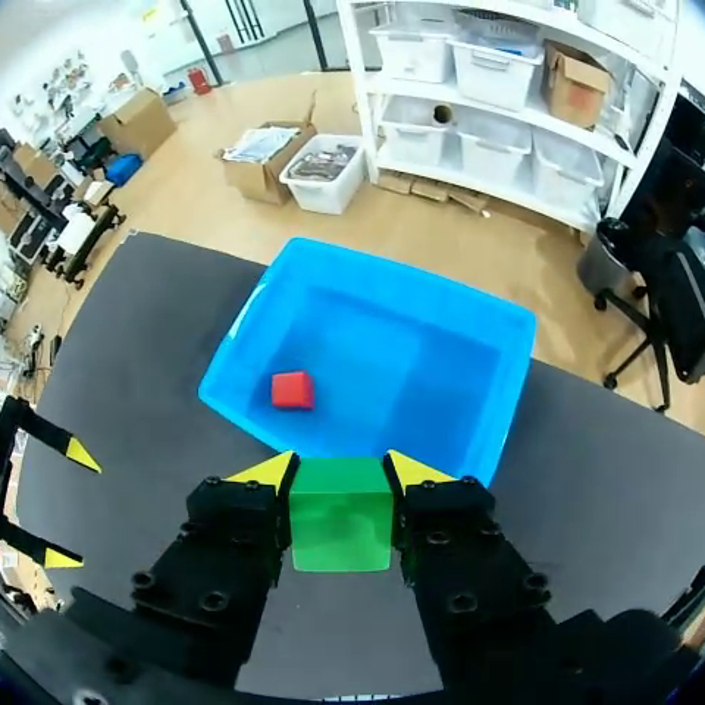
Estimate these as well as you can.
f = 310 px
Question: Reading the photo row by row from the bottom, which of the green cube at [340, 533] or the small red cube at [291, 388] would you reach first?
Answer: The green cube.

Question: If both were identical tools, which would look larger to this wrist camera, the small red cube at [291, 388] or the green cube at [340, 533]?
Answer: The green cube.

